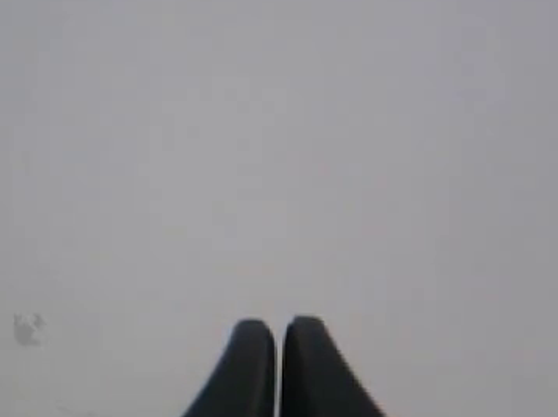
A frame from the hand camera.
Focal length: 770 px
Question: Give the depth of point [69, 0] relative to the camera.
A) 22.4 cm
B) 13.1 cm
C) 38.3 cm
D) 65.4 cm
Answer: D) 65.4 cm

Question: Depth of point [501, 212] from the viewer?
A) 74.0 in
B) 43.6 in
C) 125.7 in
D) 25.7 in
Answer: D) 25.7 in

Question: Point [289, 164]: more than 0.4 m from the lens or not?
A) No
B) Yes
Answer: B) Yes

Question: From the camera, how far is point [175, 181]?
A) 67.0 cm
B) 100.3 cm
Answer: A) 67.0 cm

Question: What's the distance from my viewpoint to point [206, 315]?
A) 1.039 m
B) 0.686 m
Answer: B) 0.686 m

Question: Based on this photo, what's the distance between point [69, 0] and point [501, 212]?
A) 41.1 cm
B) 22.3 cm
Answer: A) 41.1 cm

